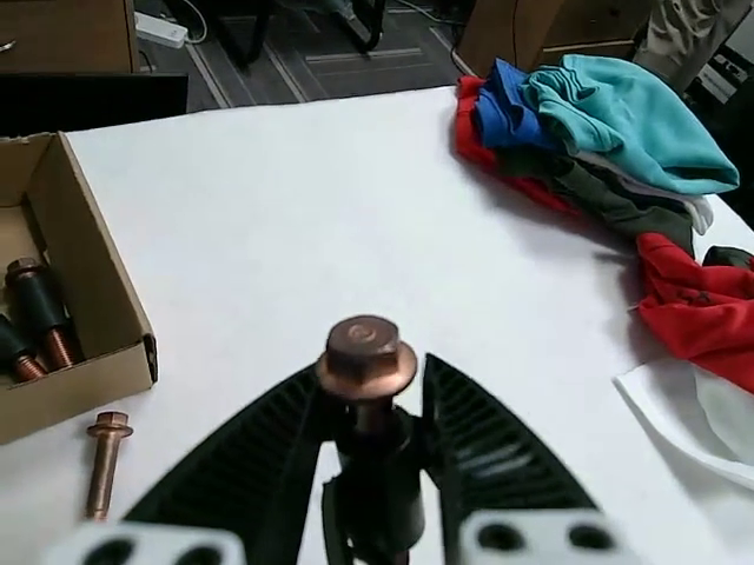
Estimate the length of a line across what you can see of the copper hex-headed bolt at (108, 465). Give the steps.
Actual span ≈ 4.5 cm
Opposite edges: (108, 508), (110, 412)
Span in pixels = √((110 − 108)² + (508 − 412)²) = 96 px
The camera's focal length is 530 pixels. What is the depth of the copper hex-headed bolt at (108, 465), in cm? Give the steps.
Distance from the camera = focal length × actual span / span in pixels = 530 × 4.5 / 96 = 24.8 cm
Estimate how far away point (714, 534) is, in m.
0.32
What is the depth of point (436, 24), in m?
2.24
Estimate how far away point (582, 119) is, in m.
0.40
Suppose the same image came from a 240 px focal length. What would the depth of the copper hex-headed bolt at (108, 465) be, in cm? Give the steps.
Distance from the camera = focal length × actual span / span in pixels = 240 × 4.5 / 96 = 11.2 cm
